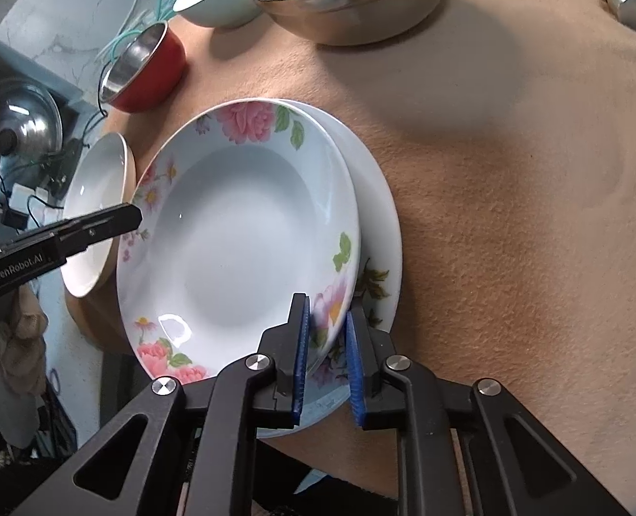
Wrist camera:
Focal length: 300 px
<question>So how far is the surface at x=263, y=35 from the surface at x=394, y=388?
(1) 6.4 inches
(2) 11.0 inches</question>
<answer>2</answer>
<question>Which of the surface at x=263, y=35 and the surface at x=268, y=347 is at the front, depth-wise?
(1) the surface at x=268, y=347
(2) the surface at x=263, y=35</question>
<answer>1</answer>
<question>From the camera, how far is the surface at x=436, y=300?
(1) 5.3 inches
(2) 20.1 inches
(3) 10.4 inches</question>
<answer>1</answer>
<question>State how much farther from the camera the surface at x=165, y=298 is than the surface at x=394, y=388.
(1) 9.5 inches
(2) 4.2 inches
(3) 14.4 inches
(4) 6.3 inches</question>
<answer>2</answer>
